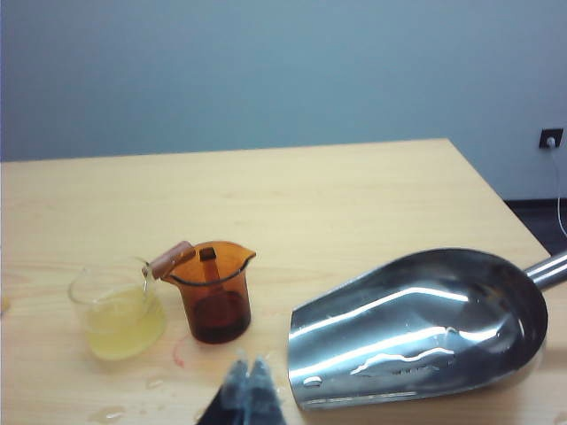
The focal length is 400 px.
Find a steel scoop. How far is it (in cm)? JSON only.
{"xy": [426, 328], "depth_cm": 28.7}
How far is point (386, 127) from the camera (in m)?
1.731
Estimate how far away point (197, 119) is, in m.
1.713
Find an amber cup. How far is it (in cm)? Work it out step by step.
Location: (213, 291)
Edges: (183, 241), (248, 326)
Size in the image = √((248 - 183)² + (326 - 241)²) = 107 px
Actual size ≈ 8.5 cm
Distance = focal length × actual size / size in the image = 400 × 8.5 / 107 = 31.8 cm
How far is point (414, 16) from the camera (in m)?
1.530
